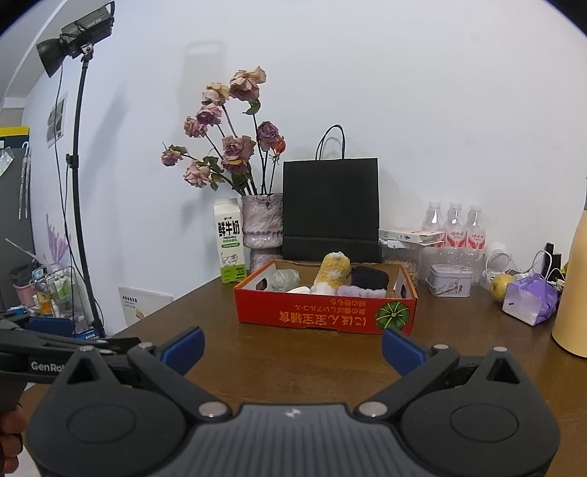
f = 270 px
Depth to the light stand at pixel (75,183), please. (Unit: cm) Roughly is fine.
around 65 cm
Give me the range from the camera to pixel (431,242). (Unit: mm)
around 583 mm
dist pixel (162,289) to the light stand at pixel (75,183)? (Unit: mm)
around 609 mm
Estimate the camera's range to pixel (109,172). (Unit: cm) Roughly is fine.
around 107 cm
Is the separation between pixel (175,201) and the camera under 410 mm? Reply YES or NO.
NO
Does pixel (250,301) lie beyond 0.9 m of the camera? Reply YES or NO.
NO
